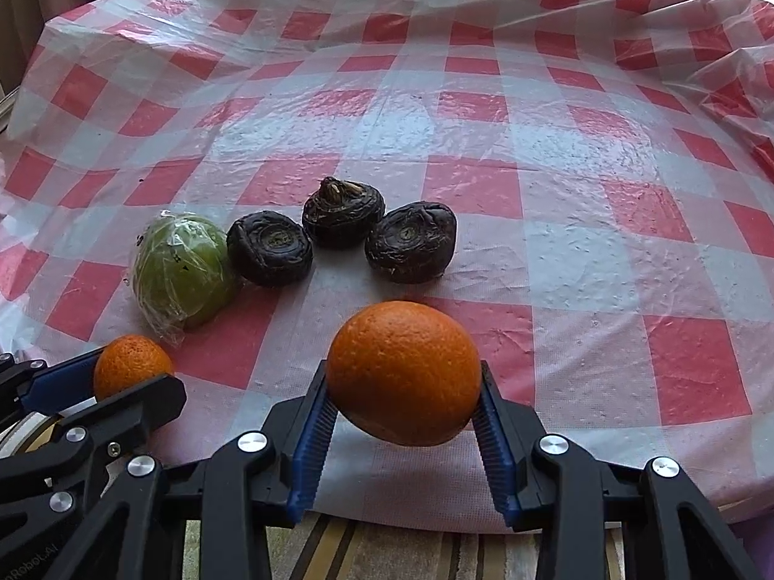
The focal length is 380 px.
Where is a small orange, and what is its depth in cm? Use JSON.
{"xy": [402, 371], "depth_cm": 8.9}
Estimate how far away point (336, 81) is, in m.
0.336
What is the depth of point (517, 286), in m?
0.168
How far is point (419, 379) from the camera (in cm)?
8.8
